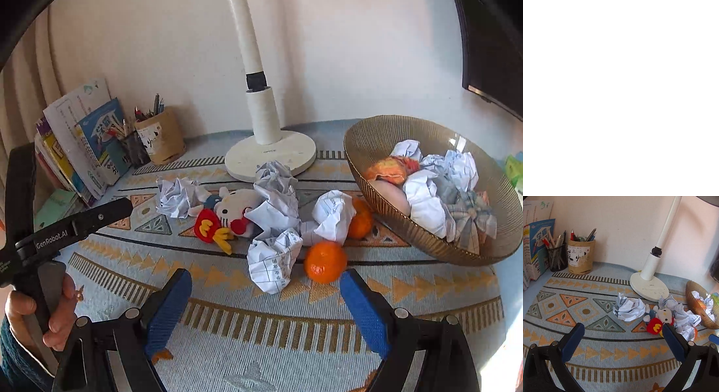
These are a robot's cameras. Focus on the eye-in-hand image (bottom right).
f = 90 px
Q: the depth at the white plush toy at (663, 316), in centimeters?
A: 19.9 cm
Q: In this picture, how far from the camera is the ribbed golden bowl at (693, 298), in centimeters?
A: 24.1 cm
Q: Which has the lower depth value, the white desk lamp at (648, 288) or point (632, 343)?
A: point (632, 343)
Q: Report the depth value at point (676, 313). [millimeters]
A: 209 mm
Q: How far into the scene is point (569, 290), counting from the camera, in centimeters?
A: 24.0 cm
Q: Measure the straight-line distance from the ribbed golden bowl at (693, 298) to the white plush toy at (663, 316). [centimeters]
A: 15.3 cm
